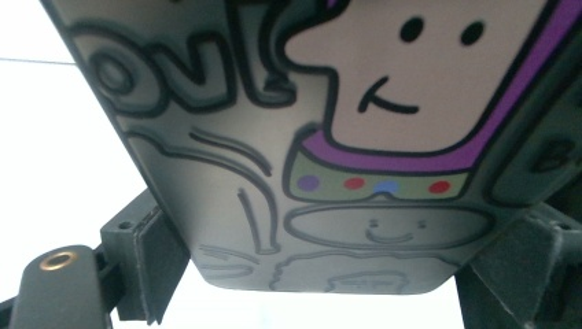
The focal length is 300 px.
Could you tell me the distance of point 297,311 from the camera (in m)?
0.15

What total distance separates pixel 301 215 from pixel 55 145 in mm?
204

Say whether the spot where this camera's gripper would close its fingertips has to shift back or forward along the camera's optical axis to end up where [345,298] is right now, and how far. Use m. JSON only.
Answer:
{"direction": "forward", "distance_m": 0.039}

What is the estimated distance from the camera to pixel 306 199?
6.0cm

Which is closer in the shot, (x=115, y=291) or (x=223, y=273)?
(x=115, y=291)

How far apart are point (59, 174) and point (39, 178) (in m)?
0.01

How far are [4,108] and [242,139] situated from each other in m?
0.25

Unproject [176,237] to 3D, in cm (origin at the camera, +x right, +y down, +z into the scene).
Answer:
(-3.0, 1.9, 7.7)

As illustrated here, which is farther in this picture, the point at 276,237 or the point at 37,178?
the point at 37,178

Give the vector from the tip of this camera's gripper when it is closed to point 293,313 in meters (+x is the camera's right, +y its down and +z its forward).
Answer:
(-0.009, 0.067, 0.035)

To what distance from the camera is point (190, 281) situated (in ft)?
0.51

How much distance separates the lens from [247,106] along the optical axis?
0.141 feet

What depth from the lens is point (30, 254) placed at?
158 millimetres

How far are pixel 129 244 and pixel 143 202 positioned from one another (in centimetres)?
1.1

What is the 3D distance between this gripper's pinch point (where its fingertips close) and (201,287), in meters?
0.09

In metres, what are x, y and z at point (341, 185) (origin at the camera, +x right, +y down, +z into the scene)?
(0.009, 0.004, 0.056)

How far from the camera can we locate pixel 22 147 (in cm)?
19.1

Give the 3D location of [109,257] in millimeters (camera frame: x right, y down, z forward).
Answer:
(-41, 21, 66)

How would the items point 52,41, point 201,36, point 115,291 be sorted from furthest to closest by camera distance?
point 52,41 → point 115,291 → point 201,36

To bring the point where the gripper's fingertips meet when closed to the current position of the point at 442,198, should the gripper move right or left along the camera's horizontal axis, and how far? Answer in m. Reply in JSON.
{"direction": "right", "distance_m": 0.020}

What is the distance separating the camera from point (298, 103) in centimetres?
4.2

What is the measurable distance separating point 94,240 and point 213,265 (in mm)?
116

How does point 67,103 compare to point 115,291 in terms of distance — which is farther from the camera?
point 67,103

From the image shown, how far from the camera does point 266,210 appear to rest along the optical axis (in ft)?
0.21

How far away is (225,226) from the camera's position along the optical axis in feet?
0.23

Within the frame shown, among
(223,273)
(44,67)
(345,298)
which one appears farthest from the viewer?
(44,67)

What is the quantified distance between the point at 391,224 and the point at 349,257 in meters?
0.02
